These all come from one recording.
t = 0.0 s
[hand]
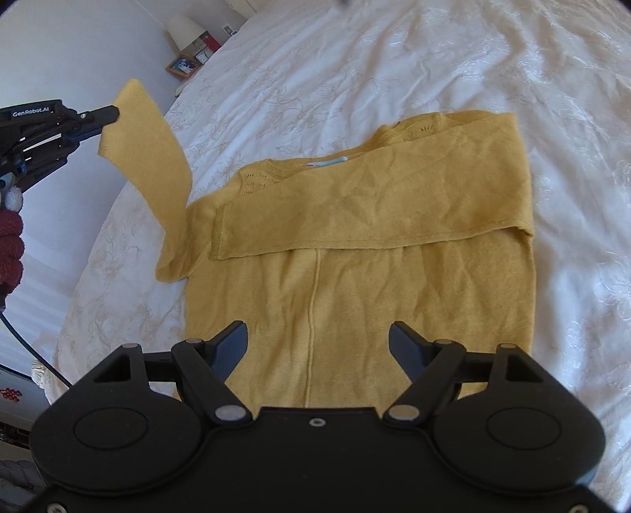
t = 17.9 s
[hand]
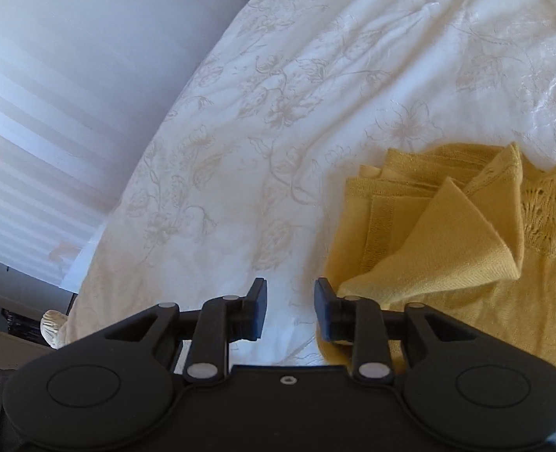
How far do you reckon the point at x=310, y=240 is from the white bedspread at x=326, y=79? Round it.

22 cm

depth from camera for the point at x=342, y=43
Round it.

34 cm

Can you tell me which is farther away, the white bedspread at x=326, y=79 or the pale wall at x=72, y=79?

the pale wall

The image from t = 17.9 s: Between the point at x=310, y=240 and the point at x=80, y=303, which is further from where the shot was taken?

the point at x=80, y=303

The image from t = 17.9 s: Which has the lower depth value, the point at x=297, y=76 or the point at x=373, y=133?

the point at x=373, y=133

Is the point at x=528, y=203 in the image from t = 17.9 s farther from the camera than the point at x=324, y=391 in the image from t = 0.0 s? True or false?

false

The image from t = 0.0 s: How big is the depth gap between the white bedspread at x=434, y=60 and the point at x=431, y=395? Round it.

27 cm

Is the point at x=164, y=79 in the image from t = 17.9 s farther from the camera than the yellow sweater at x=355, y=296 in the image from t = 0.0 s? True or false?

true

